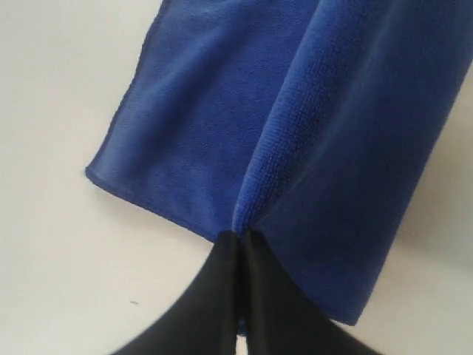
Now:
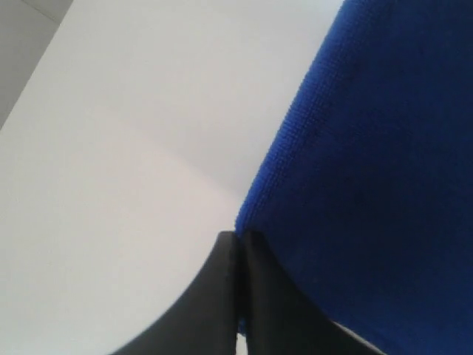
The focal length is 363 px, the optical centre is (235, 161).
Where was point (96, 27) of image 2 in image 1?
out of view
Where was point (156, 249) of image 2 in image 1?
[31, 196]
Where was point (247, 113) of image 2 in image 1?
[97, 85]
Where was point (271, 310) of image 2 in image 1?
on the gripper
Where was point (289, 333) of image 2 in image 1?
on the gripper
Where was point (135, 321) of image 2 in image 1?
[17, 251]
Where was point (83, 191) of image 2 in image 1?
out of view
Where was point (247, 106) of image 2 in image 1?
[96, 80]
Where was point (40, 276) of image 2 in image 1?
out of view
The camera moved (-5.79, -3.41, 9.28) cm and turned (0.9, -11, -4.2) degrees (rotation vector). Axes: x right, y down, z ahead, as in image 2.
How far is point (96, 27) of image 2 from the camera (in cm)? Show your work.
In image 1: out of view, so can't triangulate
Depth by eye ≈ 32.5 cm
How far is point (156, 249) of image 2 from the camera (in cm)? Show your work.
In image 1: (31, 196)
Lens distortion: small
Corrected for the turn = (31, 196) rotated by (-0.9, 11, 4.2) degrees = (112, 187)
Disparity in y = 187 - 249 = -62 px
Pixels from centre = 187 - 161 = 26 px
Depth = (focal length * move down - pixels from centre * move ahead) / disparity = (363 * (-3.41) - 26 * 9.28) / (-62) = (-1237.83 - 241.28) / (-62) = -1479.11 / (-62) = 23.9 cm
